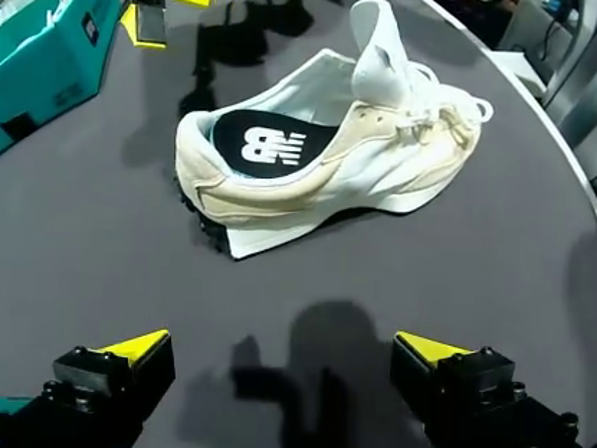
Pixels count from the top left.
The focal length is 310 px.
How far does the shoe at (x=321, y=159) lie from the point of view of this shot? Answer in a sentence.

Its depth is about 18.4 centimetres.

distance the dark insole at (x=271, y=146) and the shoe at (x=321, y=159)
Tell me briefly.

About 4.4 centimetres.

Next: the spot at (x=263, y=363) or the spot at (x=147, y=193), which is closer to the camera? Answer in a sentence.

The closer one is the spot at (x=263, y=363).

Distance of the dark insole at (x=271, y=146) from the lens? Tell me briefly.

21.0 centimetres, roughly.

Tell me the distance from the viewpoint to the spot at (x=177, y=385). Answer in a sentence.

It's 21.1 centimetres away.

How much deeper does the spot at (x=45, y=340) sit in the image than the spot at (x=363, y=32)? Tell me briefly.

By about 5.0 centimetres.

